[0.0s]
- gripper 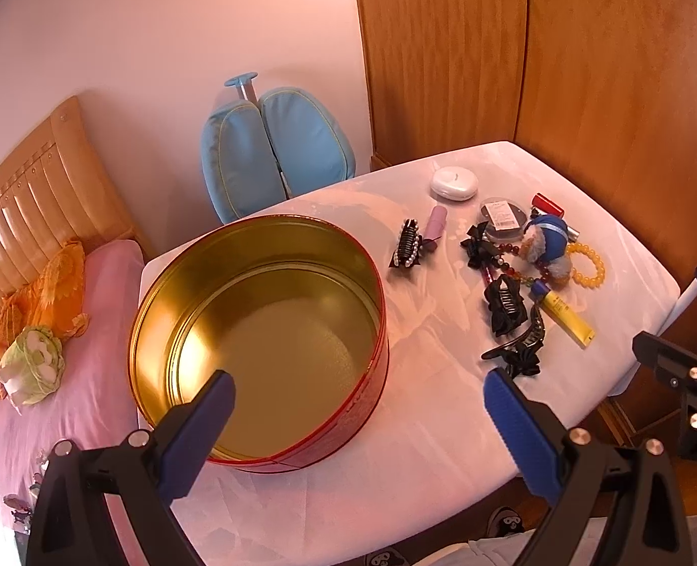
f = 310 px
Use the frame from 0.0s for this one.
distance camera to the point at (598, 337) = 27 cm
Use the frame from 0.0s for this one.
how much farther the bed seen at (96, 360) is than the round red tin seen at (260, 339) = 26 cm
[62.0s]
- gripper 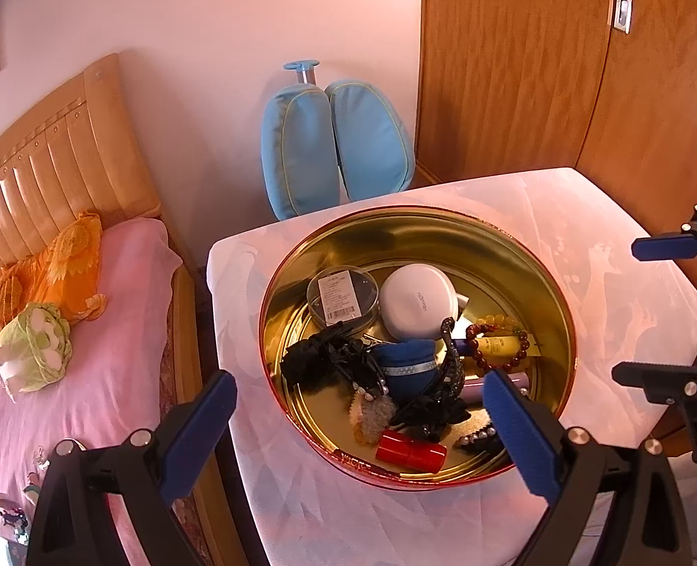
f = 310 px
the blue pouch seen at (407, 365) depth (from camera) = 23 cm
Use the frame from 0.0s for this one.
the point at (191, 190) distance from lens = 111 cm
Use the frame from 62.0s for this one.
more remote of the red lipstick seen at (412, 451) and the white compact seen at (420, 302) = the white compact
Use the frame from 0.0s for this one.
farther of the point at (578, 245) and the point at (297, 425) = the point at (578, 245)
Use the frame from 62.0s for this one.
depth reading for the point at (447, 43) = 79 cm
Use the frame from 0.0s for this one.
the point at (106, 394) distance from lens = 56 cm
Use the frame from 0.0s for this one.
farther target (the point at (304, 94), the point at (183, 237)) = the point at (183, 237)
